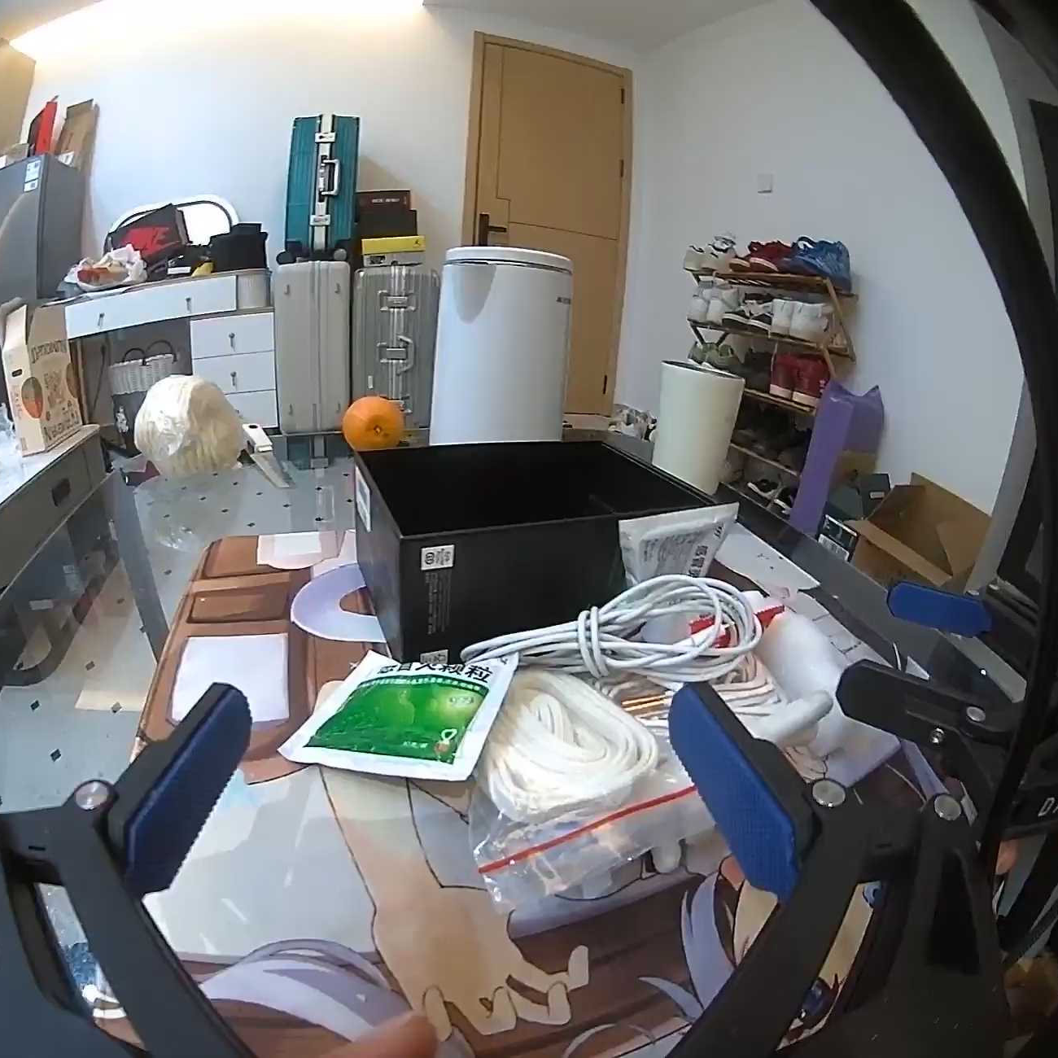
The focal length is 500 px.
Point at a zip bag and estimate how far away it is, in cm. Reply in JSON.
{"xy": [571, 749], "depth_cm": 15.2}
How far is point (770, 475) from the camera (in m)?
1.520
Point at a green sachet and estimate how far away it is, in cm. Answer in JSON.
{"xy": [408, 717], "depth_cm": 17.2}
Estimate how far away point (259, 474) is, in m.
0.458
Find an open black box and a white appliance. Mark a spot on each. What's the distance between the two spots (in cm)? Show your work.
Open black box: pixel (514, 530), depth ≈ 20.5 cm
White appliance: pixel (506, 351), depth ≈ 44.8 cm
Difference in the image plane ≈ 17.6 cm
Depth difference = 44.8 − 20.5 = 24.3 cm
Total distance = √(difference in the image plane² + depth difference²) = √(17.6² + 24.3²) = 30.0 cm
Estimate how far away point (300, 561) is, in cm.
31.2
